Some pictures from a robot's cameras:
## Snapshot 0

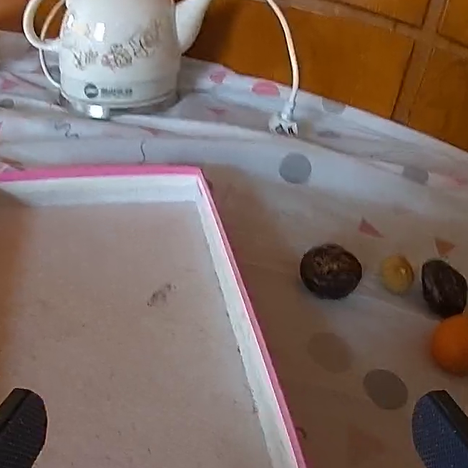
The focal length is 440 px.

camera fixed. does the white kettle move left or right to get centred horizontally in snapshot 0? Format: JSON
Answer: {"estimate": "right"}
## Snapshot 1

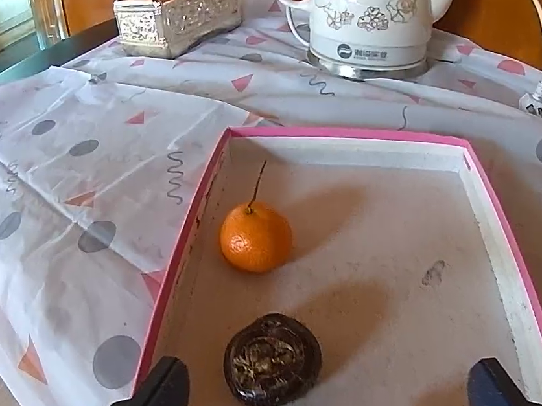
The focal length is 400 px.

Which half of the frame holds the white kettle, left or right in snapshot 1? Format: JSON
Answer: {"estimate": "right"}
